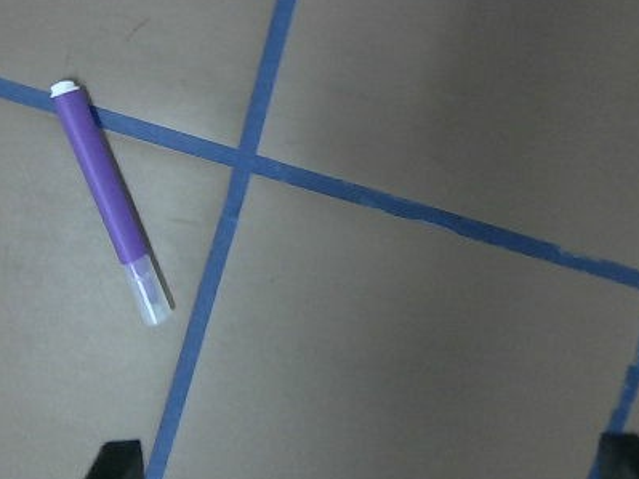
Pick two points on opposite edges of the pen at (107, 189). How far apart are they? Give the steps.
True span ≈ 13.6 cm
Endpoints: (62, 82), (163, 321)
Apparent span = √((163 − 62)² + (321 − 82)²) = 259 px
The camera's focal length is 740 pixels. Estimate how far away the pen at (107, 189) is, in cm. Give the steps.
Depth = focal length × true span ÷ apparent span = 740 × 13.6 ÷ 259 = 38.9 cm
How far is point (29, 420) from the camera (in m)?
0.414
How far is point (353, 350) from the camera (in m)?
0.413
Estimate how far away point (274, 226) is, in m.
0.402
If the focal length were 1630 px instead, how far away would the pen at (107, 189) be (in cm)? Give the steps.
Depth = focal length × true span ÷ apparent span = 1630 × 13.6 ÷ 259 = 85.6 cm
